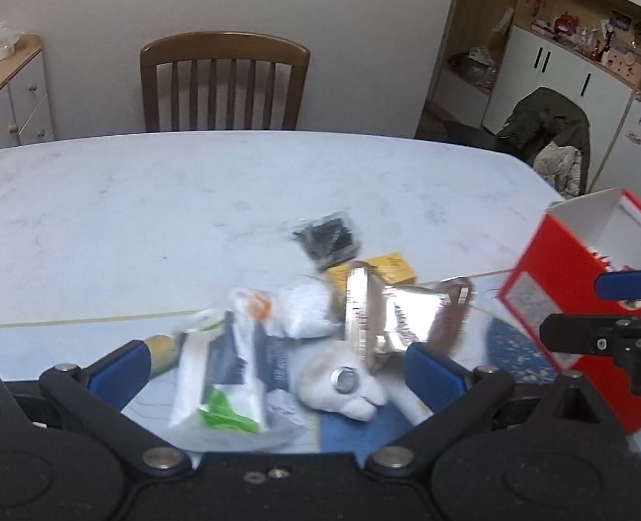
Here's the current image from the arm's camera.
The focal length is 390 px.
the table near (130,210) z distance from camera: 0.358 m
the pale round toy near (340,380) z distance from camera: 0.243 m
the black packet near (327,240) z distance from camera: 0.347 m
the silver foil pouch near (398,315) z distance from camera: 0.267 m
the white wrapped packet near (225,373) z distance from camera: 0.201 m
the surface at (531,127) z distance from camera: 1.430 m
